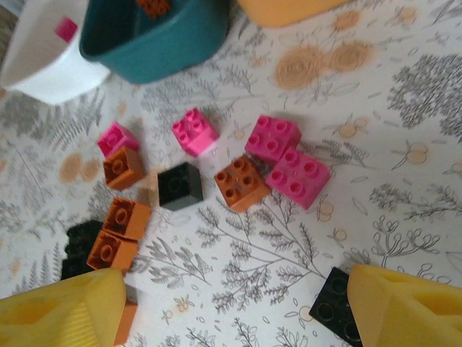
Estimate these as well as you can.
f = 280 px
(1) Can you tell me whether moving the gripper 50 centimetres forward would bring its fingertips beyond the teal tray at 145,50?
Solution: Yes
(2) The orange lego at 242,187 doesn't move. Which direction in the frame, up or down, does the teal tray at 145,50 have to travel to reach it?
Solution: Down
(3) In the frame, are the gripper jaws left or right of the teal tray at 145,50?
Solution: Right
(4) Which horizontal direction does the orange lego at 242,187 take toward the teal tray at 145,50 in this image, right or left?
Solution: Left
